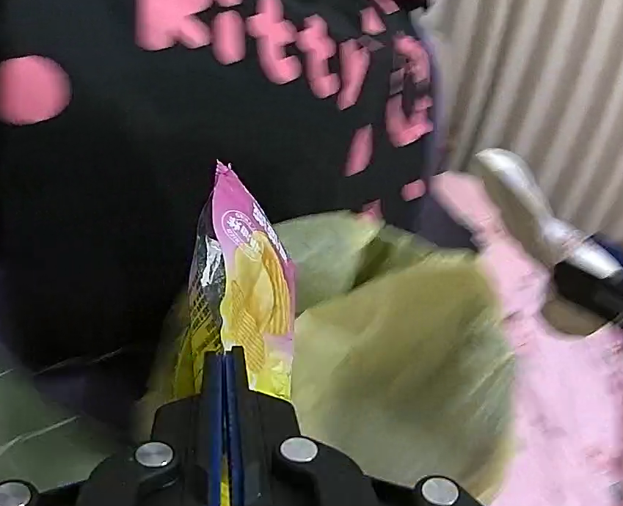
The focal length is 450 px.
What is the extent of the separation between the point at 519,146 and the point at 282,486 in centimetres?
200.5

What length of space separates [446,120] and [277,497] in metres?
2.018

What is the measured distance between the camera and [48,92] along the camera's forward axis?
196 millimetres

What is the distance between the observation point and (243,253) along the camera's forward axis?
151 mm

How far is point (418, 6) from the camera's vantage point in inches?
34.57

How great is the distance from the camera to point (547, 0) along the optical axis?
1.441 meters

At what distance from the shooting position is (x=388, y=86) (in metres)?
0.625

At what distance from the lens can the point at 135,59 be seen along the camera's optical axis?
0.237 m

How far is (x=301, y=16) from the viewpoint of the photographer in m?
0.368

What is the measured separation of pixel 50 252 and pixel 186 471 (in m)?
0.198

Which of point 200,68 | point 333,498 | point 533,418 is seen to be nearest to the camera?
point 333,498

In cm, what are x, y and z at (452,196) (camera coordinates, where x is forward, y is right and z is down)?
(127.9, 41.8, -16.4)

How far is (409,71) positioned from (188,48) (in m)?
0.602

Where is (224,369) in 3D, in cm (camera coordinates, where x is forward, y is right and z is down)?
(11.1, -2.1, 3.0)

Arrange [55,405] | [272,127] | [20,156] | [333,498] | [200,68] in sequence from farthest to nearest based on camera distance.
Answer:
[272,127]
[200,68]
[55,405]
[20,156]
[333,498]

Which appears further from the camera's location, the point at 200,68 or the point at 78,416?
the point at 200,68

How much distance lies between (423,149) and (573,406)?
0.652 m

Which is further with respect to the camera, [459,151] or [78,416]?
[459,151]

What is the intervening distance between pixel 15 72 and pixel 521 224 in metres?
0.258

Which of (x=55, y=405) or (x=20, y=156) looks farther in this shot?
(x=55, y=405)

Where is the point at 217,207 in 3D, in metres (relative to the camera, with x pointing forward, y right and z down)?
(0.152, -0.032, -0.016)

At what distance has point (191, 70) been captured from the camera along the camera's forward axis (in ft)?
0.888

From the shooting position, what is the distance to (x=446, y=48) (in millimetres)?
1747
